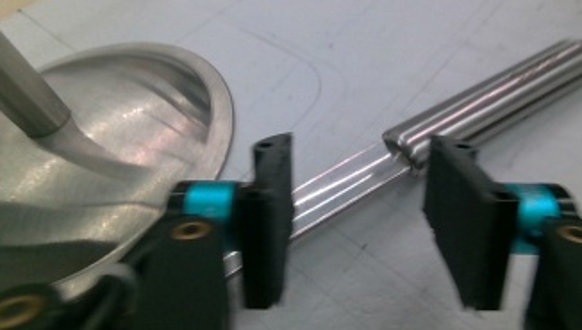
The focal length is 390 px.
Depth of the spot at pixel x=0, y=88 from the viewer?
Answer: Around 147 millimeters
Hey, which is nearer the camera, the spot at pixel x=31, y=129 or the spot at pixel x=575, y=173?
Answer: The spot at pixel x=575, y=173
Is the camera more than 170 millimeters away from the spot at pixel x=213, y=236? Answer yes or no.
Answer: No
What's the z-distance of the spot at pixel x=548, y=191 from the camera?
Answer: Around 76 millimeters
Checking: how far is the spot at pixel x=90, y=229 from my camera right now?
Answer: Around 152 millimeters
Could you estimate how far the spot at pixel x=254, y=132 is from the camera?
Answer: Around 173 millimeters
